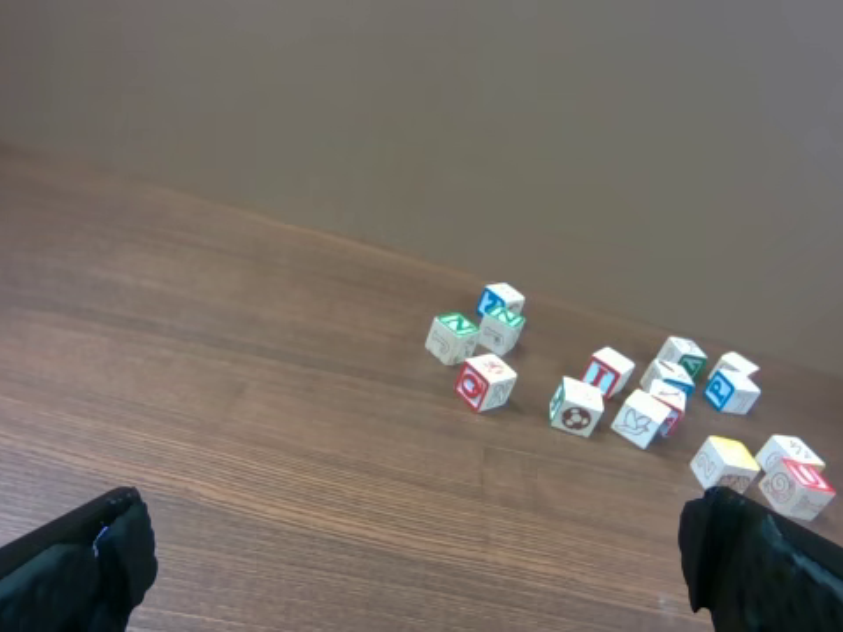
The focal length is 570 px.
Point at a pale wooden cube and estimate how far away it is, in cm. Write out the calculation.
Location: (578, 402)
Edge pixels: (551, 399), (601, 415)
Span in the image = √((601 − 551)² + (415 − 399)²) = 52 px
Physical span ≈ 3.8 cm
Depth = focal length × physical span ÷ span in the image = 570 × 3.8 ÷ 52 = 41.7 cm
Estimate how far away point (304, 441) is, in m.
0.344
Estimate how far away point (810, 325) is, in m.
0.658
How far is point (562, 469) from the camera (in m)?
0.391
